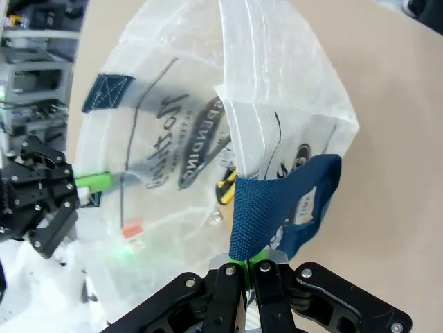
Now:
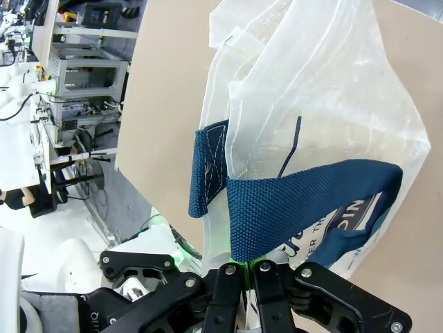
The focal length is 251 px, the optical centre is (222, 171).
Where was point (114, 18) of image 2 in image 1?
[59, 19]
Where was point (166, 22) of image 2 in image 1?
[107, 17]
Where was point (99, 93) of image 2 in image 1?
[46, 96]
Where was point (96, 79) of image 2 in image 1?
[43, 82]
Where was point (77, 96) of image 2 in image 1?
[25, 100]
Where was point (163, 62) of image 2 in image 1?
[104, 55]
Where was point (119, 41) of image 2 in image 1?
[64, 42]
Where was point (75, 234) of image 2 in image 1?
hidden
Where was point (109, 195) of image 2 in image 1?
hidden
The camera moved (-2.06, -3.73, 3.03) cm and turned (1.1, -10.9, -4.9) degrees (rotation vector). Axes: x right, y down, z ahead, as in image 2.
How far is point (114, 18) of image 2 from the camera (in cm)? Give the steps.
In image 1: (59, 19)
Lens distortion: too large to triangulate
Depth by eye ≈ 228.7 cm
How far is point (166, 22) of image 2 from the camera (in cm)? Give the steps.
In image 1: (107, 17)
Lens distortion: too large to triangulate
Depth by eye ≈ 50.1 cm
